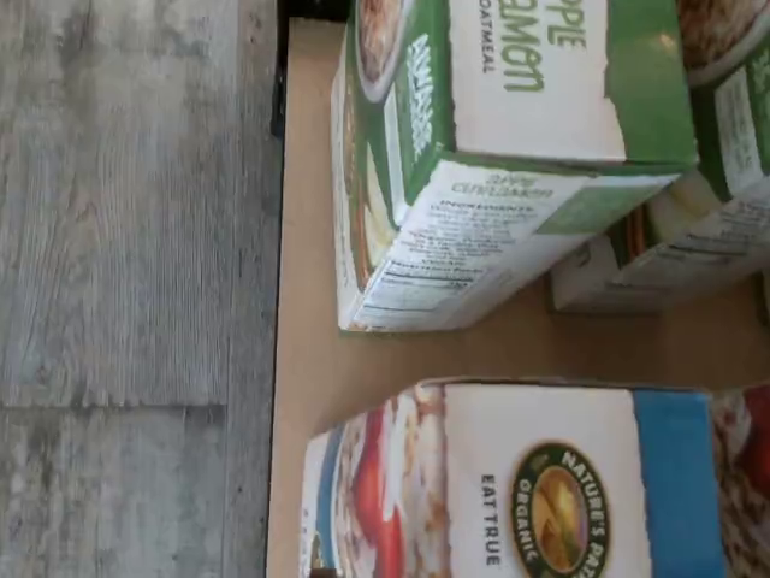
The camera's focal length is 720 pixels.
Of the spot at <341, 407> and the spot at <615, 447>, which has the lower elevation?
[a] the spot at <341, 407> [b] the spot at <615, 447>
a
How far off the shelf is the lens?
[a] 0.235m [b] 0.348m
b
